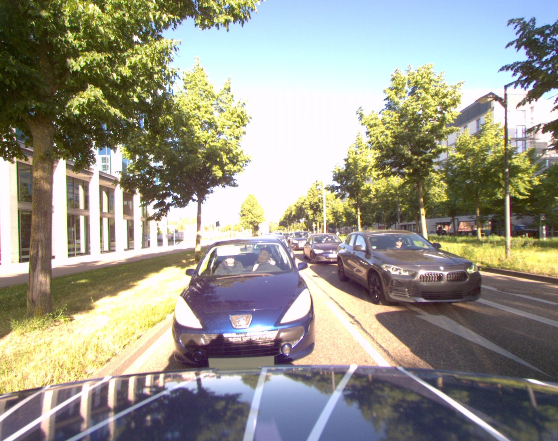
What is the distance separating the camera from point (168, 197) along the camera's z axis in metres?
13.4

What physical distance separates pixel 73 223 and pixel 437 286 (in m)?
26.4

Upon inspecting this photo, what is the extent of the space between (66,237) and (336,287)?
19.9 m

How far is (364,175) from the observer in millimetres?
24530

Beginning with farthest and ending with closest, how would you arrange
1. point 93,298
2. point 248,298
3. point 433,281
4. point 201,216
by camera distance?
point 201,216, point 93,298, point 433,281, point 248,298

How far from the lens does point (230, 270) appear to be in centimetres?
454

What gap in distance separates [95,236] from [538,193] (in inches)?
1869

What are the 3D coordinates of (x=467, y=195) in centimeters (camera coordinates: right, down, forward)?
(1758, -225, 2569)

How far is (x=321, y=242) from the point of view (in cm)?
1366

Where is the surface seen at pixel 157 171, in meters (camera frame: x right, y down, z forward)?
(-6.59, -2.62, 13.97)

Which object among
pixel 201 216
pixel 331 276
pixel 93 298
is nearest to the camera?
pixel 93 298

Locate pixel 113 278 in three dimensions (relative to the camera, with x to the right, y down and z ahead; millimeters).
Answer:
(-6286, 2214, 9475)

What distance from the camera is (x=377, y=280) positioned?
16.7 ft

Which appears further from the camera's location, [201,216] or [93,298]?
[201,216]

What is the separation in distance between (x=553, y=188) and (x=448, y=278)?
3382cm

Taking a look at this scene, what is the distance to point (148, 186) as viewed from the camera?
44.0ft

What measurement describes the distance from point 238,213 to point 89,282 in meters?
45.1

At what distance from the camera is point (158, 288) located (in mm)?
7638

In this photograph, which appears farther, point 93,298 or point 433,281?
point 93,298

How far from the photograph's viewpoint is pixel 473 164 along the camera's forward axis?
23869 millimetres

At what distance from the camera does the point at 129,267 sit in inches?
499

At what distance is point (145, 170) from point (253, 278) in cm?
1124

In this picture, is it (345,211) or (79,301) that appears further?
(345,211)
